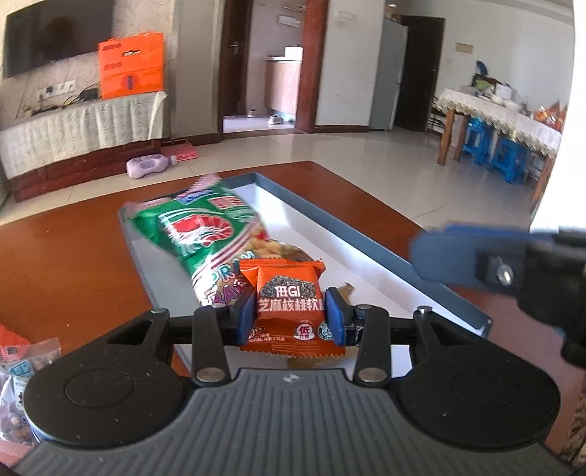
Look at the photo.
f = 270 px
can see the green shrimp-cracker bag	YES.
grey tray position in the image	(364, 241)
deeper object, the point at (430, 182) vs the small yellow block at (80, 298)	No small yellow block in this image.
can see the orange snack packet	YES.
brown wooden table pixel	(73, 263)
